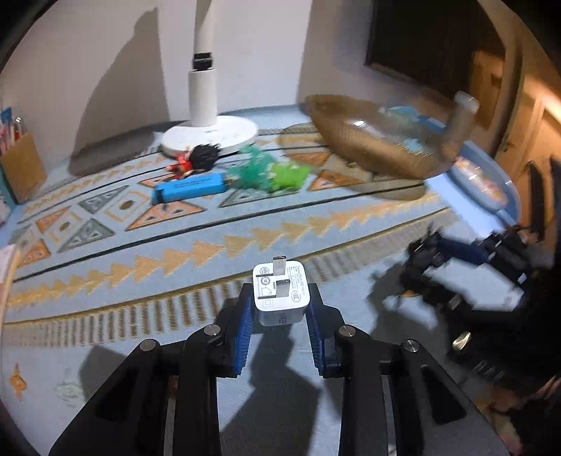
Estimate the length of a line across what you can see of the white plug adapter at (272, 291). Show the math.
True size ≈ 2.6 cm
Opposite edges: (254, 294), (307, 287)
Size in pixels = √((307 - 254)² + (294 - 287)²) = 53 px
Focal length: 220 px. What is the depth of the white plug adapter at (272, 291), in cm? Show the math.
Depth = focal length × true size / size in pixels = 220 × 2.6 / 53 = 10.8 cm
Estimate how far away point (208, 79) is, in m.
0.260
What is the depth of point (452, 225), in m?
0.228
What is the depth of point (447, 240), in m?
0.136
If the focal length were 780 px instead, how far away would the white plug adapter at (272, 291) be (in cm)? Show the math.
Depth = focal length × true size / size in pixels = 780 × 2.6 / 53 = 38.3 cm
